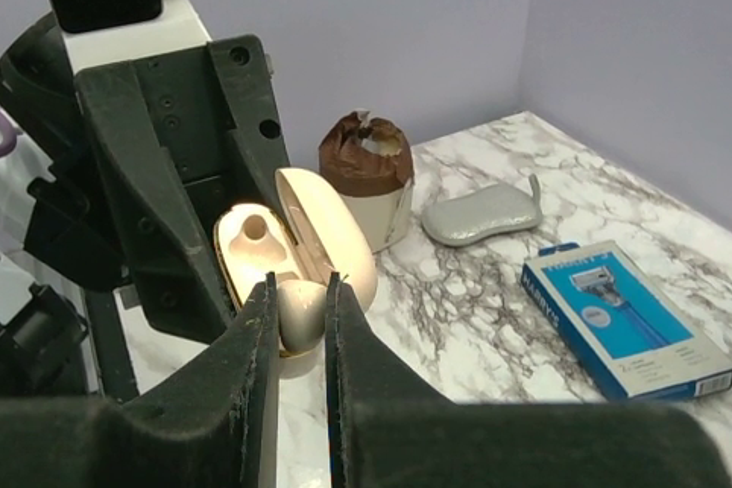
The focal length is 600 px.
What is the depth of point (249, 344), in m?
0.101
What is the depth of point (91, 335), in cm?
66.3
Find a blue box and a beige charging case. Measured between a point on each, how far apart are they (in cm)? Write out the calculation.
Blue box: at (640, 350), depth: about 56.0 cm
Beige charging case: at (322, 244), depth: about 16.8 cm
Offset in the image plane: about 31.7 cm
Depth offset = 56.0 - 16.8 = 39.2 cm
Distance = sqrt(offset in the image plane^2 + depth offset^2) = sqrt(31.7^2 + 39.2^2) = 50.4 cm
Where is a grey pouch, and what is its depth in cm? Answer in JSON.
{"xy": [495, 210], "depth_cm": 75.9}
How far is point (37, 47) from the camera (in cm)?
27.8
